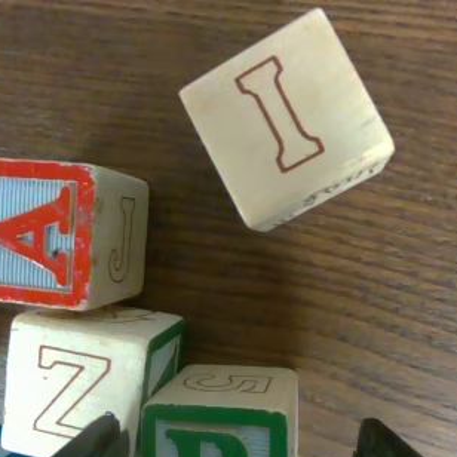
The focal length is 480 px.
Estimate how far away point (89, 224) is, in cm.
9.6
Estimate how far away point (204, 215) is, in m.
0.125
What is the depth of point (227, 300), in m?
0.125
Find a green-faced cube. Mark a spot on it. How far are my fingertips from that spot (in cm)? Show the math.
Where the fingertips would meet: pixel (236, 442), depth ≈ 9.5 cm
Green-faced cube: pixel (95, 358), depth ≈ 9.8 cm
Forward = object depth - fingertip depth = 9.8 - 9.5 = 0.3 cm
Right of the fingertips ≈ -2.9 cm
Down from the fingertips ≈ -1.6 cm
Total distance = sqrt(forward^2 + right^2 + down^2) = sqrt(0.3^2 + (-2.9)^2 + (-1.6)^2) = 3.3 cm
